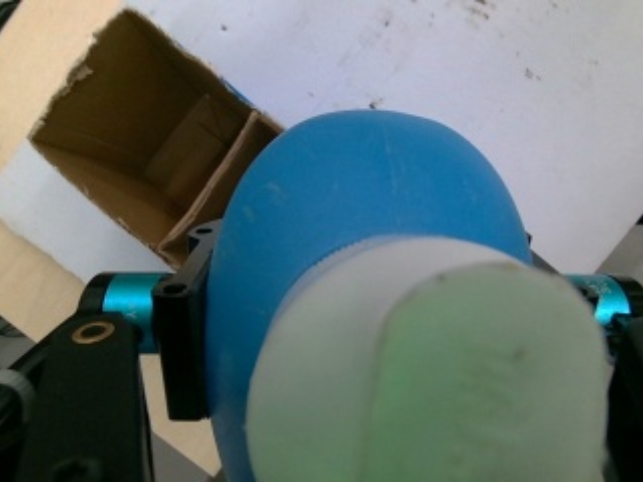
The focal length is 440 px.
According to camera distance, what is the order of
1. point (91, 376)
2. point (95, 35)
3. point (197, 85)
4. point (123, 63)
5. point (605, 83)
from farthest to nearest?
1. point (605, 83)
2. point (197, 85)
3. point (123, 63)
4. point (95, 35)
5. point (91, 376)

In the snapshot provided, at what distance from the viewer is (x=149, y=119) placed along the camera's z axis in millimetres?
350

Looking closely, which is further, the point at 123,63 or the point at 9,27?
the point at 9,27

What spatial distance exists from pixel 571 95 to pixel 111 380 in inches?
17.64

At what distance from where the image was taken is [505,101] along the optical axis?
0.400 metres

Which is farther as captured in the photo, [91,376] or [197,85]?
[197,85]

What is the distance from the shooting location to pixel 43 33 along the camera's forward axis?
0.407 meters

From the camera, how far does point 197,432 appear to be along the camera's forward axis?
420 mm

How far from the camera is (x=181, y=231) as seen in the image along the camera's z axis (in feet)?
0.816

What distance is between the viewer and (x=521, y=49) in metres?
0.397

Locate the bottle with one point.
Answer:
(362, 219)

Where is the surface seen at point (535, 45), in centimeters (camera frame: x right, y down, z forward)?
(19.4, -17.8, 39.6)

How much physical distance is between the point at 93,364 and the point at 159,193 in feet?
1.073

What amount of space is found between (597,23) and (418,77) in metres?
0.167

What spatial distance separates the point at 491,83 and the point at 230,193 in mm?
276

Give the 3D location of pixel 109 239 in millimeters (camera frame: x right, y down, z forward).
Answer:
(-202, -1, 412)

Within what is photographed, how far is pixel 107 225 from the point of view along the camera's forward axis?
0.412 meters

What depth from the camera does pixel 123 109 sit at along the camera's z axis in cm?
30.9
